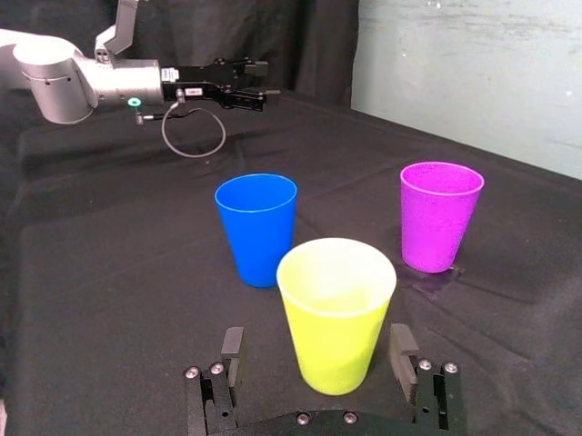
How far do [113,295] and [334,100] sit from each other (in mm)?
836

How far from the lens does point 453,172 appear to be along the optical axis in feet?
1.011

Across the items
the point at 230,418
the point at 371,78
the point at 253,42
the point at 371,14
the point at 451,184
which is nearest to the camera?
the point at 230,418

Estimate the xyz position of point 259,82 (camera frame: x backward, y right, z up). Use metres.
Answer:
(-0.949, -0.093, 0.377)

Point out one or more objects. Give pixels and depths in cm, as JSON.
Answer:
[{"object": "upright yellow-green cup", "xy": [337, 314], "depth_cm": 17.2}, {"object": "curtain", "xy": [273, 45], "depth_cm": 90.9}]

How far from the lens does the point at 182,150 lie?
58.3 centimetres

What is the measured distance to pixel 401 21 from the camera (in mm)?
887

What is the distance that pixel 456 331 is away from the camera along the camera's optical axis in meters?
0.258

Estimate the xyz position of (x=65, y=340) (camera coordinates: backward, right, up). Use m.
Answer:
(-0.265, -0.171, -0.087)

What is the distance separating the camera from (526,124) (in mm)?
717

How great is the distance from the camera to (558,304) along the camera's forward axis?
0.276 meters

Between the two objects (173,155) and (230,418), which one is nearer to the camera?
(230,418)

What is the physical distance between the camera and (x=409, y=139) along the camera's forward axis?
1.923 feet

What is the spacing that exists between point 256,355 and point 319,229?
6.42 inches

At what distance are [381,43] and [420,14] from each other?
0.138 m

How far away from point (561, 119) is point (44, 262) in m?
0.840

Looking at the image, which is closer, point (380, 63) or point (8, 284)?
point (8, 284)

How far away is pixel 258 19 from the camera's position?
861 millimetres
